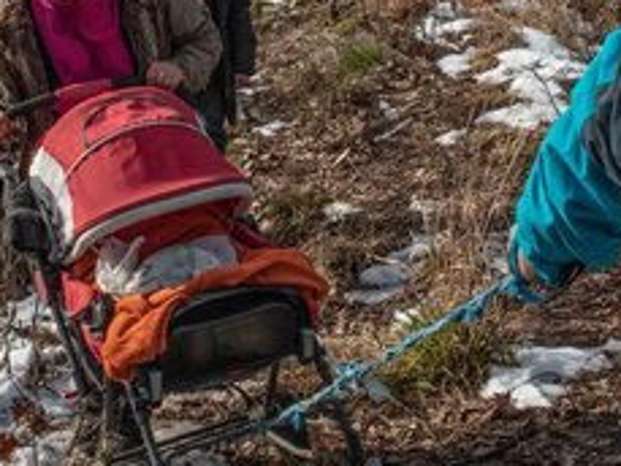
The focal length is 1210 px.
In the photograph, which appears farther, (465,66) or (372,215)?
(465,66)

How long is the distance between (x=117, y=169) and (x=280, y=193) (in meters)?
3.06

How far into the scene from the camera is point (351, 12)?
9557mm

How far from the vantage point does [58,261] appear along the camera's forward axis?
3.37m

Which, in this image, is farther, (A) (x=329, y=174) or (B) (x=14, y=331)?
(A) (x=329, y=174)

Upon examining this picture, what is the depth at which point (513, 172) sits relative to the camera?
580 centimetres

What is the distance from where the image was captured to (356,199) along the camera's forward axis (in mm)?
6294

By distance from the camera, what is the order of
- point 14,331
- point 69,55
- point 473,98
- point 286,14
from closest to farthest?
point 69,55
point 14,331
point 473,98
point 286,14

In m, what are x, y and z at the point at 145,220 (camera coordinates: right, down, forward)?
(-0.44, -0.03, 3.23)

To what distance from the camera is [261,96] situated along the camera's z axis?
828 cm

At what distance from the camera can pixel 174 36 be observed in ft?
13.9

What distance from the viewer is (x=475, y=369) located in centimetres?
438

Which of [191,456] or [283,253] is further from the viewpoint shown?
[191,456]

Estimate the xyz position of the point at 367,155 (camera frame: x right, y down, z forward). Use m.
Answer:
(0.32, -0.44, 6.89)

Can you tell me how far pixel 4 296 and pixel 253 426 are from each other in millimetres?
2419

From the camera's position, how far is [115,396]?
3.47 metres

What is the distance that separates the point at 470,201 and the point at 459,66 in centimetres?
306

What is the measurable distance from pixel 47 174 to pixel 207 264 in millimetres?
597

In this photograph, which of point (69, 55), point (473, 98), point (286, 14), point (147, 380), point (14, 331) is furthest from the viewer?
point (286, 14)

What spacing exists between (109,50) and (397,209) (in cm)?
236

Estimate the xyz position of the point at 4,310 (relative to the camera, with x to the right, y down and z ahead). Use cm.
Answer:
(-135, 34, 532)

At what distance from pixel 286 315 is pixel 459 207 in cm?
218

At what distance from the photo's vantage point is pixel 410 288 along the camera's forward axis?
5222 mm
